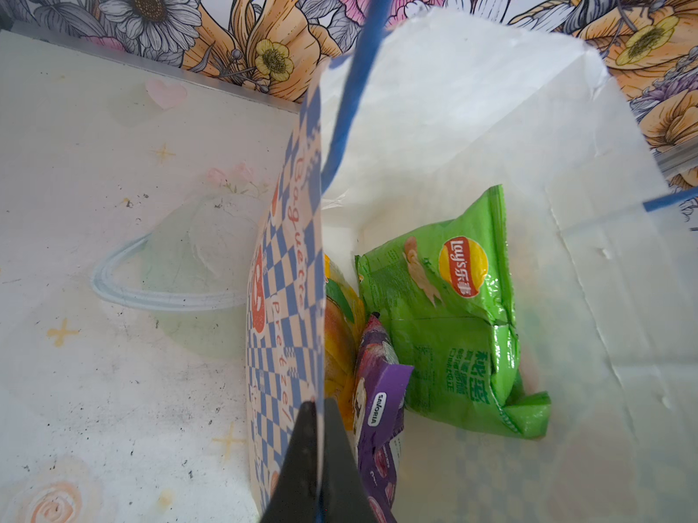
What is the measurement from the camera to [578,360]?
0.197 meters

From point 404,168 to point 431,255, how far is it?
0.257 ft

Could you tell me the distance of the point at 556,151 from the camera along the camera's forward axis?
20.0 centimetres

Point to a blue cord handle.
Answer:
(342, 113)

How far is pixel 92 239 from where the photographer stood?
286mm

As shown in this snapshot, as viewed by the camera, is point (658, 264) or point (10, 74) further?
point (10, 74)

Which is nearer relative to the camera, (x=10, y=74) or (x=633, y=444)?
(x=633, y=444)

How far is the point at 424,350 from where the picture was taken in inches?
9.67

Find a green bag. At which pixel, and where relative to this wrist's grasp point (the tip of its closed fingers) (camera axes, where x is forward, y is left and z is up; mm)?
(450,326), offset (128, -82, 4)

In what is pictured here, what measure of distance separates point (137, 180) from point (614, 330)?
44.5 centimetres

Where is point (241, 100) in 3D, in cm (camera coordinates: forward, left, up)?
(42.8, 16.5, 23.0)

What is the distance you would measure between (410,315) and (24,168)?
1.384ft

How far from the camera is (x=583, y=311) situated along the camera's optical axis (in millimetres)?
197

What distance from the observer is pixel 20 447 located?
0.220m

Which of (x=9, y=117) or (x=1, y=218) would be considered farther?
(x=9, y=117)

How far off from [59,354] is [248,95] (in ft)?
1.320

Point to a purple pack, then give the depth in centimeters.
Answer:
(378,398), 20.2 centimeters

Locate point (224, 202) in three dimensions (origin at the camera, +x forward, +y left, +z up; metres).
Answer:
(0.363, 0.162, 0.072)

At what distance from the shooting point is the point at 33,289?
253mm

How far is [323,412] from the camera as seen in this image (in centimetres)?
8.4
